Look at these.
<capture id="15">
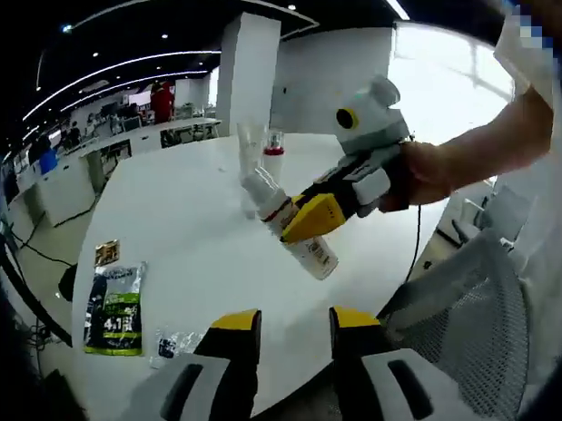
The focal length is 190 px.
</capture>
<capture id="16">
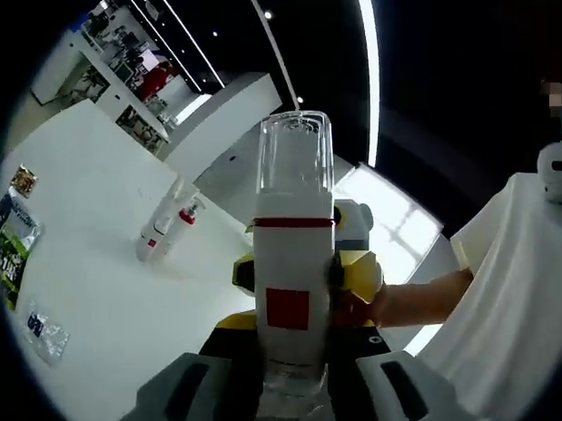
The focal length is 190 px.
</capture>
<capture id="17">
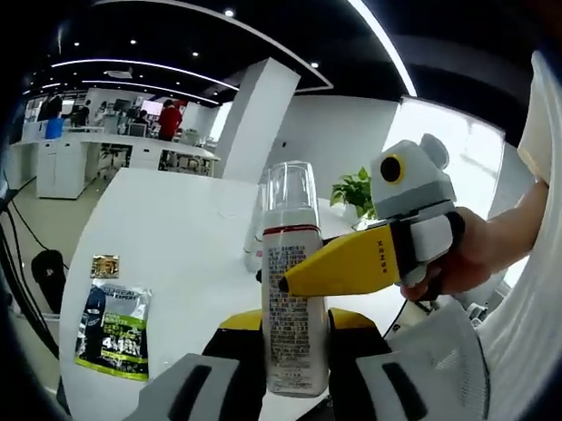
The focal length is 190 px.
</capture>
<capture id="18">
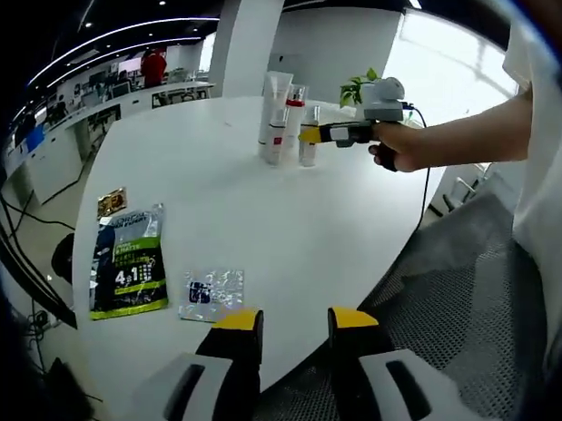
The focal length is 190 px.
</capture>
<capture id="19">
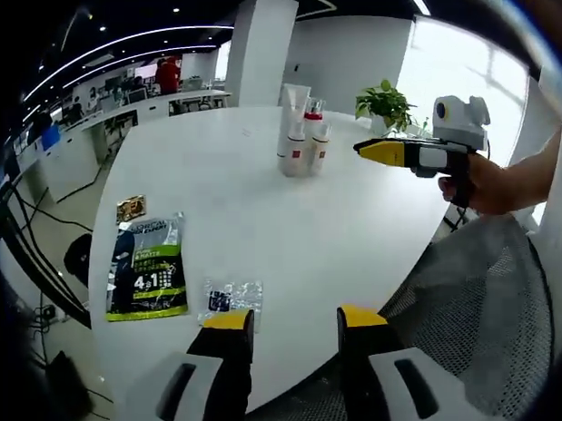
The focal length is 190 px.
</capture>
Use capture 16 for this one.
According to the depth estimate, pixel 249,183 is 3345 millimeters from the camera.
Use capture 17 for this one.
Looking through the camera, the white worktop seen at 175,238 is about 414 millimeters away.
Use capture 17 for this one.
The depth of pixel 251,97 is 2471 millimeters.
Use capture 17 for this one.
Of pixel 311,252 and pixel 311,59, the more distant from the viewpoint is pixel 311,59.
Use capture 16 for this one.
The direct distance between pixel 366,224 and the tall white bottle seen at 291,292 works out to 140 millimeters.
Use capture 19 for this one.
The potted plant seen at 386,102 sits 876 millimeters from the camera.
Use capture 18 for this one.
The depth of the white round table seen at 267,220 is 260 millimeters.
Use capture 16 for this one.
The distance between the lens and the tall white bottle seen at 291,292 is 72 millimeters.
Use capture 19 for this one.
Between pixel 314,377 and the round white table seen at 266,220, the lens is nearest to pixel 314,377.
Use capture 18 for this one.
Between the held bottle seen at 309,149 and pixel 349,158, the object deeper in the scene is pixel 349,158.
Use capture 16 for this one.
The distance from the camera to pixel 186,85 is 4639 millimeters.
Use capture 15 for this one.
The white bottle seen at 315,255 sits 147 millimeters from the camera.
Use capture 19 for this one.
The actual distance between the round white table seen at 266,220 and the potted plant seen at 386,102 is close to 1091 millimeters.
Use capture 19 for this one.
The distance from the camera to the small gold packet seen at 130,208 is 264 millimeters.
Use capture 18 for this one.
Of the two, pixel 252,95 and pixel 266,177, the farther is pixel 252,95.
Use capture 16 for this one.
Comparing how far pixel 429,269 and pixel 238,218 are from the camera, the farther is pixel 238,218.
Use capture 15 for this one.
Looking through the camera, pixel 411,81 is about 1615 millimeters away.
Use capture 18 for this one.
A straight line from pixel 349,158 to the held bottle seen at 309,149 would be 199 millimeters long.
